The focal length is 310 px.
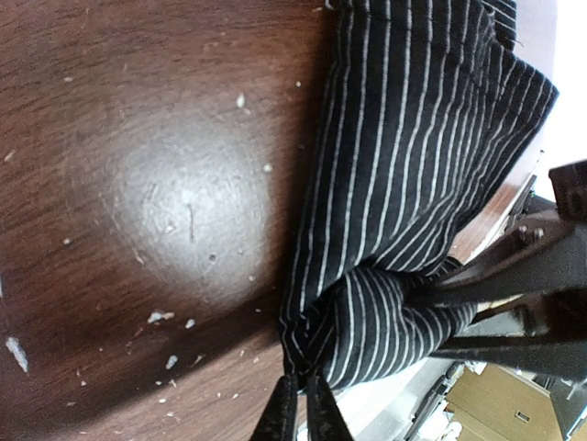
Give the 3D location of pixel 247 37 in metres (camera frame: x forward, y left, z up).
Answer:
(0.062, 0.013, 0.045)

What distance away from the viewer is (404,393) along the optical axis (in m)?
0.36

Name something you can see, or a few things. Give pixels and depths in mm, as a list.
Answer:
- dark brown wooden table (138,184): 60 mm
- soft black fabric underwear (413,165): 87 mm

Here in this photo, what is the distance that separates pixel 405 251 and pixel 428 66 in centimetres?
6.5

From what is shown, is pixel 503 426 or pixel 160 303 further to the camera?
pixel 503 426

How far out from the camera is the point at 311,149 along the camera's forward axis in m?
0.09

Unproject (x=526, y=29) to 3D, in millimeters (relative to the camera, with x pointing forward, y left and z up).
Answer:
(205, -221, 197)

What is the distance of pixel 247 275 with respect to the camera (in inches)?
3.71

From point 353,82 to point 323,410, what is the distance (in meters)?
0.09

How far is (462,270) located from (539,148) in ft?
1.92

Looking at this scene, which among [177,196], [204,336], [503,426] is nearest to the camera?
[177,196]

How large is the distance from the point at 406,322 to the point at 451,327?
2.7cm

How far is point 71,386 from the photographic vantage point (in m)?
0.06

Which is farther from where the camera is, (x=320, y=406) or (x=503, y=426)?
(x=503, y=426)

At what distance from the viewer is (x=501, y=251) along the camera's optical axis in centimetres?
11.8

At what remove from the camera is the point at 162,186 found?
6.5 centimetres

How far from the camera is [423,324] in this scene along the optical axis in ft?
0.35

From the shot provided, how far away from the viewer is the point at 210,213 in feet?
0.25
